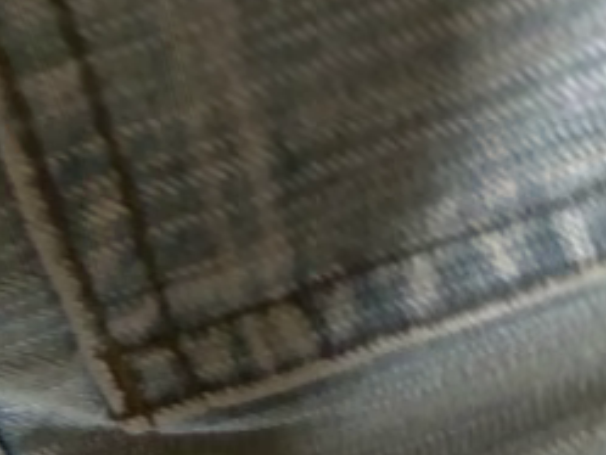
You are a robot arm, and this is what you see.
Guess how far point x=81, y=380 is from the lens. ~8.4 centimetres
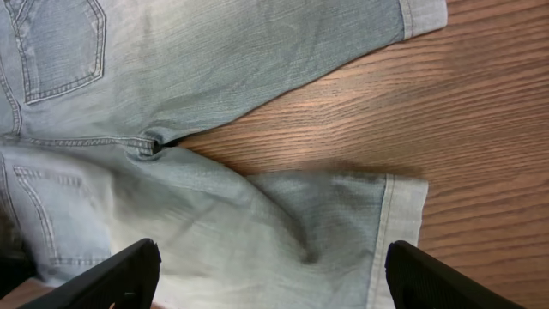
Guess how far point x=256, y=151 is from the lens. ~27.7 centimetres
